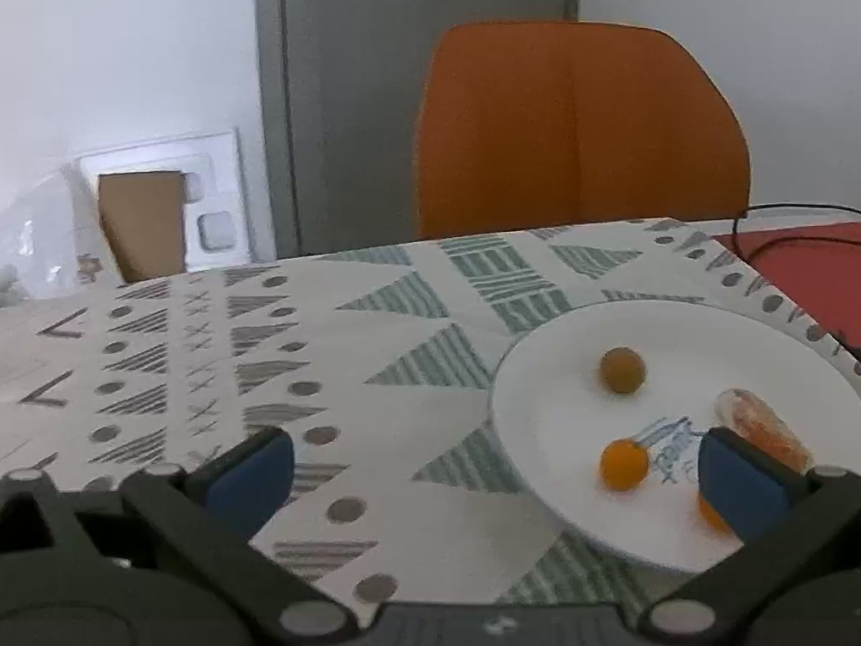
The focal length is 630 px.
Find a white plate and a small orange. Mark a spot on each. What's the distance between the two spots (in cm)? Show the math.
White plate: pixel (554, 416), depth: about 33.3 cm
Small orange: pixel (625, 461), depth: about 29.4 cm
Difference across the image: about 3.5 cm
Depth difference = 33.3 - 29.4 = 3.9 cm
Distance = sqrt(difference across the image^2 + depth difference^2) = sqrt(3.5^2 + 3.9^2) = 5.2 cm
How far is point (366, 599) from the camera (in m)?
0.243
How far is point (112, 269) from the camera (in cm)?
140.7
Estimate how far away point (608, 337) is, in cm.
37.8
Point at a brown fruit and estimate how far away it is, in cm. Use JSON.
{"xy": [620, 367], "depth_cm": 35.8}
